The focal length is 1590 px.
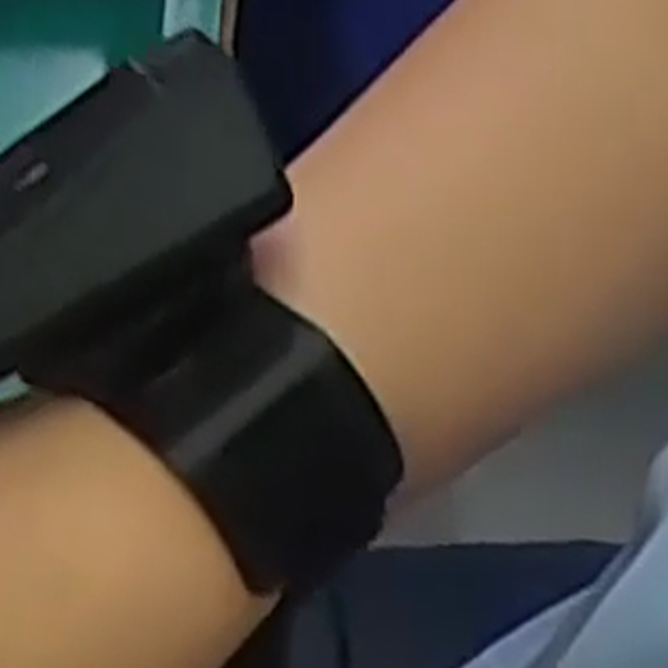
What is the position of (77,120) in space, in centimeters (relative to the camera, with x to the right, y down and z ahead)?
(-4.2, -3.5, 25.9)

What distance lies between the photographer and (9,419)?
0.26 m

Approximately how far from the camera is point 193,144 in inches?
10.03

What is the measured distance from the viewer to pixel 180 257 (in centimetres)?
25.7

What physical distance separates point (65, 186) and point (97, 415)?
0.129 feet

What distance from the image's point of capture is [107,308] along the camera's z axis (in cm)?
25.5

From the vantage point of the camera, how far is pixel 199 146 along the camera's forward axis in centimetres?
25.5

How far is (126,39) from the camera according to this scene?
0.41m

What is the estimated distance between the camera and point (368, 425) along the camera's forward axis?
0.27 m

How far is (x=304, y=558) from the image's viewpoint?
0.27 metres

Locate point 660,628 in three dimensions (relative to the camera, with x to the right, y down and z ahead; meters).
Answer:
(0.043, 0.039, 0.217)

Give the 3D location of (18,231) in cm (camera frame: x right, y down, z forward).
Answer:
(-5.0, -1.6, 24.9)

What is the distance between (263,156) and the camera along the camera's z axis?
0.846 ft
